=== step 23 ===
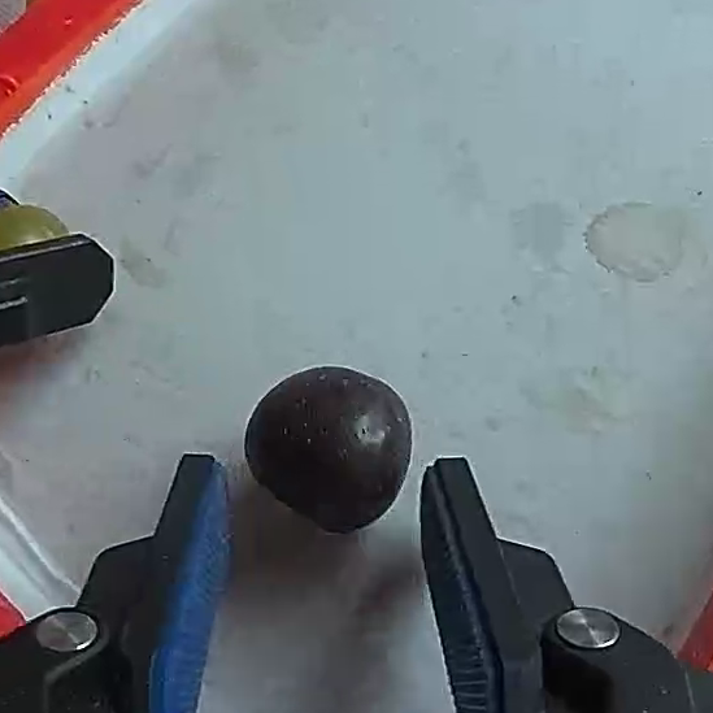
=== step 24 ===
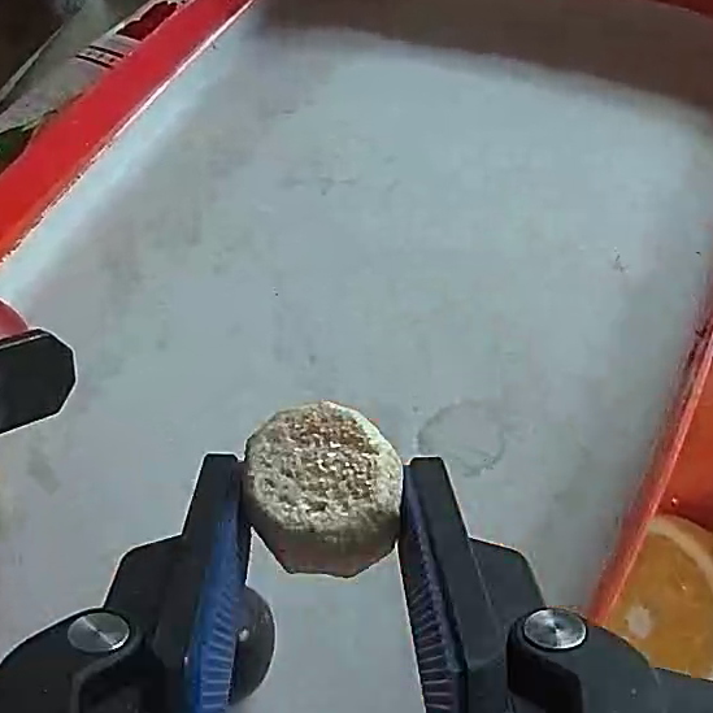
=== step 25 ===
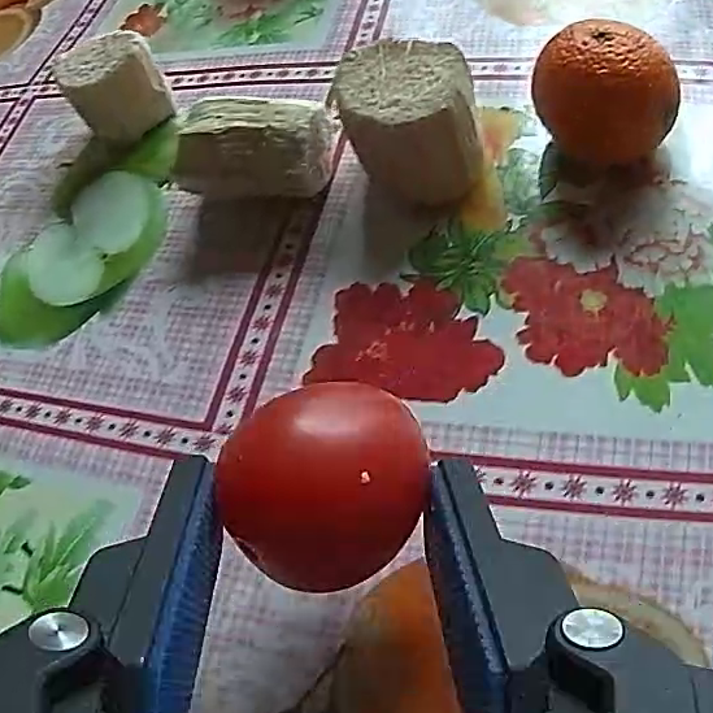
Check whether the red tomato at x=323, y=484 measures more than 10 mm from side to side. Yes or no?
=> Yes
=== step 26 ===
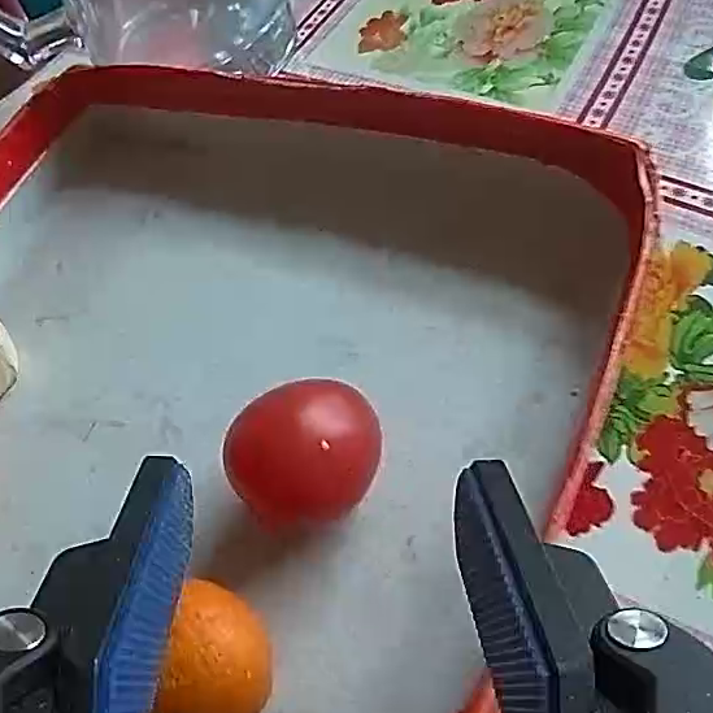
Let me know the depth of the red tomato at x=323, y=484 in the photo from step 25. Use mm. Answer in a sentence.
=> I'd say 107 mm.
